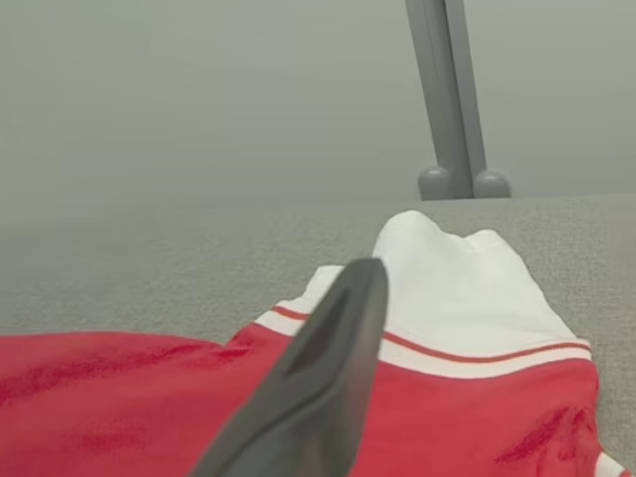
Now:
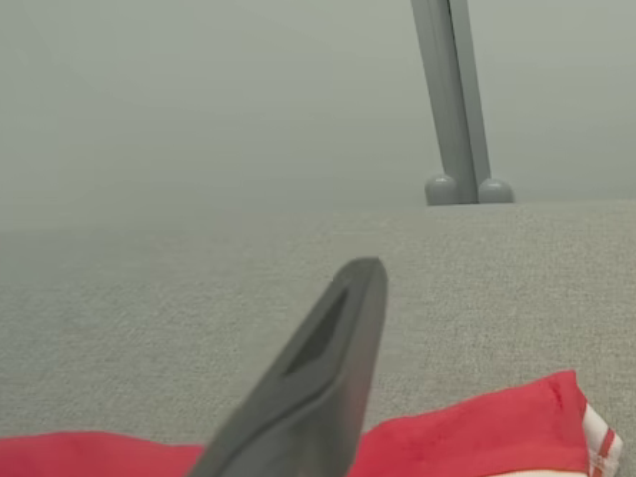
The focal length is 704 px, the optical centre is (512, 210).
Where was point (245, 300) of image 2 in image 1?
[216, 305]
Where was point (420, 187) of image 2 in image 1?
[413, 180]
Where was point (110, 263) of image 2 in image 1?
[76, 263]
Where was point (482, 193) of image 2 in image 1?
[477, 187]
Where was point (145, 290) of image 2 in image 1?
[109, 294]
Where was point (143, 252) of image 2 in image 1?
[111, 251]
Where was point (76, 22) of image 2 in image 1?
[52, 8]
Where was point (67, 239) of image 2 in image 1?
[34, 237]
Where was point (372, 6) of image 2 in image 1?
out of view
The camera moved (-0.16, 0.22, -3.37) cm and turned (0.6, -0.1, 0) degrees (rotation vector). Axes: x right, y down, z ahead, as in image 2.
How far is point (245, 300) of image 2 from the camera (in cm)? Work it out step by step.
Match in image 1: (216, 305)
Lens distortion: small
With the camera's turn undone = (216, 305) rotated by (-0.6, 0.1, 0) degrees = (217, 312)
Parallax in x = 217 − 245 = -28 px
Pixels from centre = 217 − 512 = -295 px
Depth = (focal length × move right − pixels from centre × move ahead) ÷ parallax = (704 × (-0.16) − (-295) × (-3.37)) ÷ (-28) = (-112.64 − 994.15) ÷ (-28) = -1106.79 ÷ (-28) = 39.5 cm
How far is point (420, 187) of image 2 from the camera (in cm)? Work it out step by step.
Match in image 1: (413, 180)
Lens distortion: small
With the camera's turn undone = (413, 180) rotated by (-0.6, 0.1, 0) degrees = (414, 187)
Parallax in x = 414 − 420 = -6 px, too small to triangulate
Depth by eye ≈ 85.2 cm
